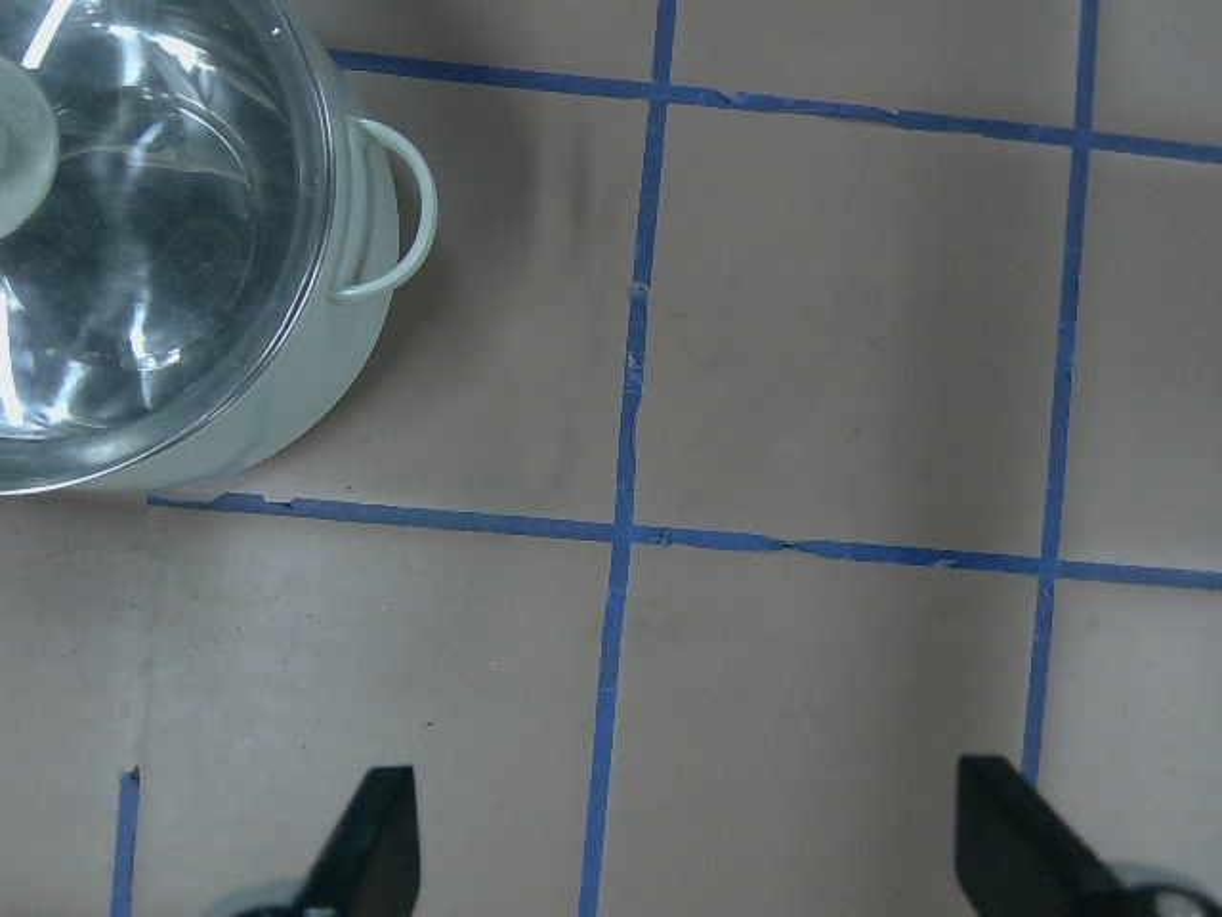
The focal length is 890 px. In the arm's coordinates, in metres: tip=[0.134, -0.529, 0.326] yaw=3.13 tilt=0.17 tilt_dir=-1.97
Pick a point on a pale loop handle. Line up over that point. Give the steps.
Pale loop handle: pixel (396, 144)
Where the gripper would land: (607, 602)
Error right in the image ≈ -0.084 m
Error up in the image ≈ 0.196 m
Image right, in the arm's axes = (cos(yaw), sin(yaw)) = (cos(3.13), sin(3.13)) = (-1.000, 0.012)
Image up, in the arm's axes = (-sin(yaw), cos(yaw)) = (-0.012, -1.000)
Move = error right × image right + error up × image up = -0.084 × (-1.000, 0.012) + 0.196 × (-0.012, -1.000) = (0.082, -0.197) m
New position = tip + move = (0.134, -0.529) + (0.082, -0.197) = (0.216, -0.726) m
Length of the move = √(0.082² + (-0.197)²) = 0.213 m
Already lined up (within 0.02 m)? 0.213 ≥ 0.02, so no
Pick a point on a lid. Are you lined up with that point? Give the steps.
Lid: pixel (167, 180)
Where the gripper would land: (607, 602)
Error right in the image ≈ -0.187 m
Error up in the image ≈ 0.194 m
Image right, in the arm's axes = (cos(yaw), sin(yaw)) = (cos(3.13), sin(3.13)) = (-1.000, 0.012)
Image up, in the arm's axes = (-sin(yaw), cos(yaw)) = (-0.012, -1.000)
Move = error right × image right + error up × image up = -0.187 × (-1.000, 0.012) + 0.194 × (-0.012, -1.000) = (0.185, -0.196) m
New position = tip + move = (0.134, -0.529) + (0.185, -0.196) = (0.319, -0.725) m
Length of the move = √(0.185² + (-0.196)²) = 0.270 m
Lined up (within 0.02 m)? 0.270 ≥ 0.02, so no
